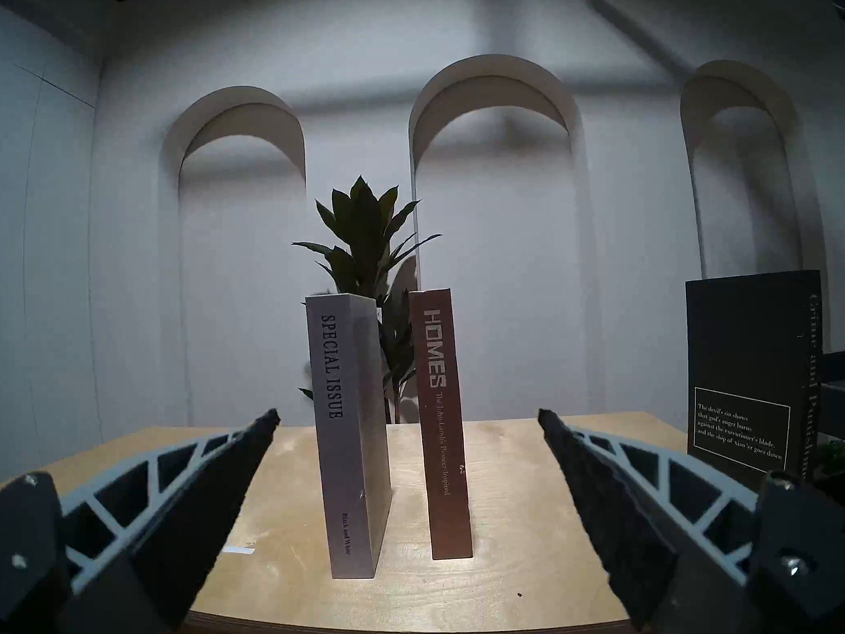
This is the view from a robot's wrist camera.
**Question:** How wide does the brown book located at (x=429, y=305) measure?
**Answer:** 0.040 meters.

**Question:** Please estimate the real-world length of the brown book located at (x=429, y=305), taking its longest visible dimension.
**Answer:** 0.270 meters.

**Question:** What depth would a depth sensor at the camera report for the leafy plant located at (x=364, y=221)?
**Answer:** 1.463 meters.

